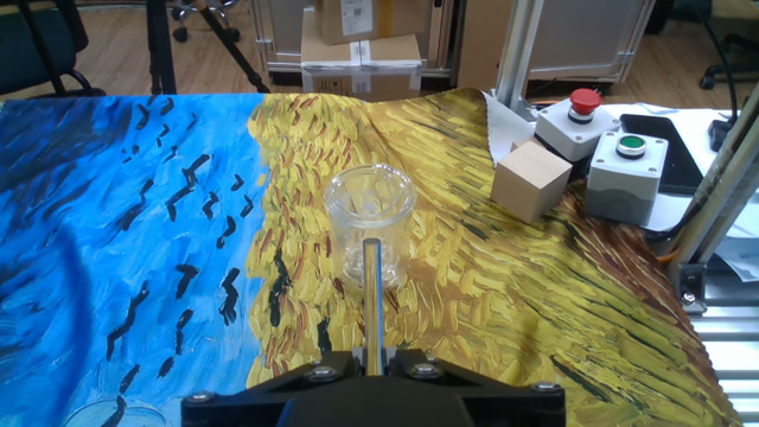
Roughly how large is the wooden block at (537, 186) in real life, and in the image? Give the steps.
Real span ≈ 8.6 cm
Opposite edges: (498, 162), (559, 200)
Span in pixels = √((559 − 498)² + (200 − 162)²) = 72 px
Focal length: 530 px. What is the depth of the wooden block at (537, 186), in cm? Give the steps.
Depth = focal length × real span ÷ span in pixels = 530 × 8.6 ÷ 72 = 63.3 cm
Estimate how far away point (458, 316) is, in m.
0.524
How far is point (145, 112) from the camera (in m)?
0.743
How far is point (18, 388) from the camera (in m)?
0.464
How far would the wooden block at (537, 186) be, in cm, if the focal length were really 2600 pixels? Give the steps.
Depth = focal length × real span ÷ span in pixels = 2600 × 8.6 ÷ 72 = 310.6 cm
